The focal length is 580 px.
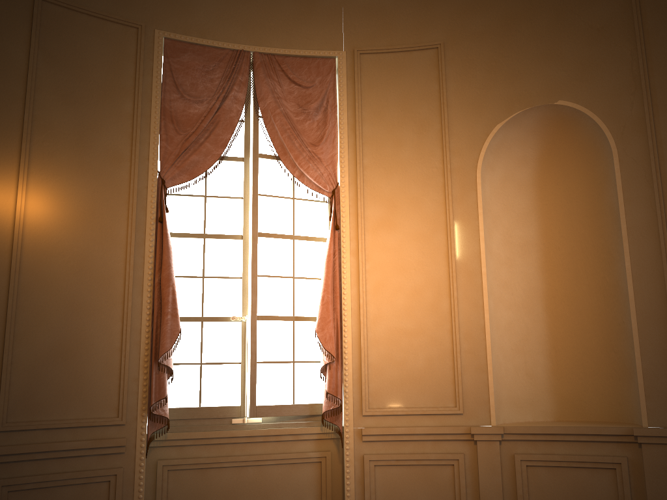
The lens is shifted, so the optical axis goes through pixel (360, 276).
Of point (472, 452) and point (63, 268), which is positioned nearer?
point (63, 268)

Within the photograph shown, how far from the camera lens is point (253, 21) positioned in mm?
4494

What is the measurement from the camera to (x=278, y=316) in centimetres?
424

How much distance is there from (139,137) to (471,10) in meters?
2.68

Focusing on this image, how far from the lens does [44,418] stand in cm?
346

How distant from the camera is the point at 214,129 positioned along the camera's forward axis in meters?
4.22

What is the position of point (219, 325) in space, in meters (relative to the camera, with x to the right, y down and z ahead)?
(-1.03, 0.35, 4.22)

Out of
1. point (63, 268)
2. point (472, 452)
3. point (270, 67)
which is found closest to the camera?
point (63, 268)

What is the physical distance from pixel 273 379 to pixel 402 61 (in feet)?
8.62

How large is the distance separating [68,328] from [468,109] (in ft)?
10.4

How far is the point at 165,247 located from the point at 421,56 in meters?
2.42

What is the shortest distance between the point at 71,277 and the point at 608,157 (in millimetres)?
3701

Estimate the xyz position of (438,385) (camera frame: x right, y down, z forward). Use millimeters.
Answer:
(546, 760, 4049)

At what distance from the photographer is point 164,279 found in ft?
12.5

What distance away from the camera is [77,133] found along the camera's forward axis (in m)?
3.83

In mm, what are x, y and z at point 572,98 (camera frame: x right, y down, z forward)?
(1504, -1259, 4084)

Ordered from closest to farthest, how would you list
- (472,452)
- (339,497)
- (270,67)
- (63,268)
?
(63,268) < (472,452) < (339,497) < (270,67)

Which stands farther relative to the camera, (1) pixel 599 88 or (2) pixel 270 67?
(2) pixel 270 67

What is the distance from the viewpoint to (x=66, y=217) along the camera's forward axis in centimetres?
371

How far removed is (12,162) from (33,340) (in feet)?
3.65

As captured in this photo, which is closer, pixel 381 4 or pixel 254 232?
pixel 254 232

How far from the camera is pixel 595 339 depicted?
4153 mm

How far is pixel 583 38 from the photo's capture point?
13.5ft
